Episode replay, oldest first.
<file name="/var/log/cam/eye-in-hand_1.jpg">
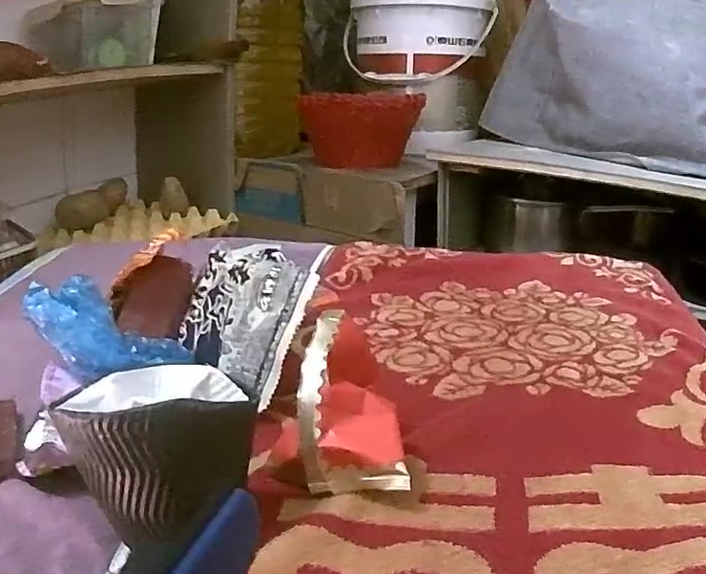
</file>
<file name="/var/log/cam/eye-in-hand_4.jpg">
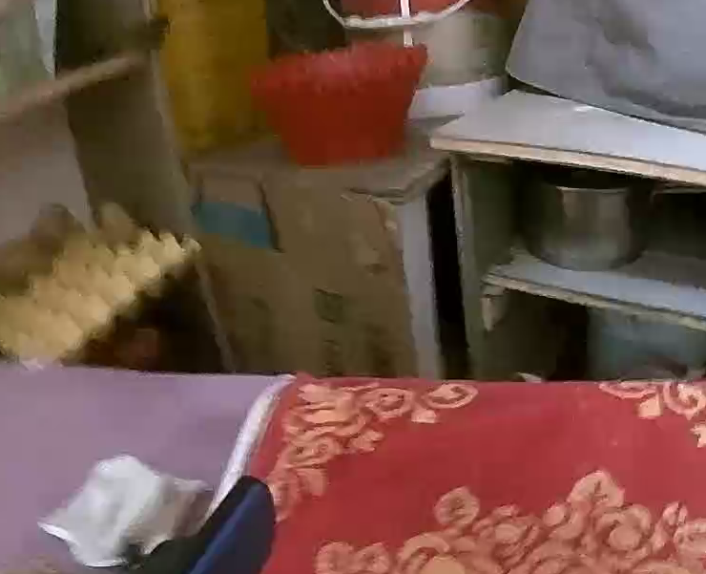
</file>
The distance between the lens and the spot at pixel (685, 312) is 0.617 m.
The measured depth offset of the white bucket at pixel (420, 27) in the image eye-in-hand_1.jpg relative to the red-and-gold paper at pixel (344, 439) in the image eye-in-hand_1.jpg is 0.791 m.
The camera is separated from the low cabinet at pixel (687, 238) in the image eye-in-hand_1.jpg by 0.925 m.
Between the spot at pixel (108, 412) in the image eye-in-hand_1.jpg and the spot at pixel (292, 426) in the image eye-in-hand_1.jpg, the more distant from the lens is the spot at pixel (292, 426) in the image eye-in-hand_1.jpg.
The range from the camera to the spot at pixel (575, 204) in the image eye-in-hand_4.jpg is 0.693 m.
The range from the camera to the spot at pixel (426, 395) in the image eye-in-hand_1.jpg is 0.350 m.
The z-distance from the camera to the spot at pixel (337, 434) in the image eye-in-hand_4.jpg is 0.339 m.
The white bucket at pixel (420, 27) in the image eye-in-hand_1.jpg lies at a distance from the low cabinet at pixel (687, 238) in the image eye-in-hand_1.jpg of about 0.639 m.
